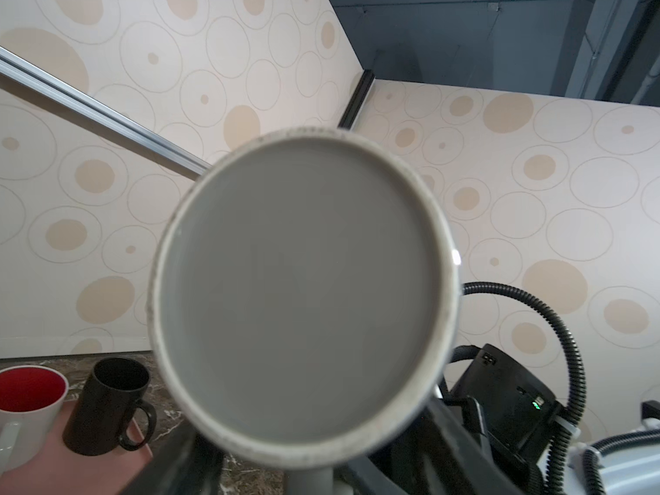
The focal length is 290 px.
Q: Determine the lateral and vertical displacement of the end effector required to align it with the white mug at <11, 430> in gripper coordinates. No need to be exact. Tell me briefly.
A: It's 34 centimeters to the left and 24 centimeters down.
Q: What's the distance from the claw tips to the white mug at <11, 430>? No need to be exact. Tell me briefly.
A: Around 44 centimeters, I'd say.
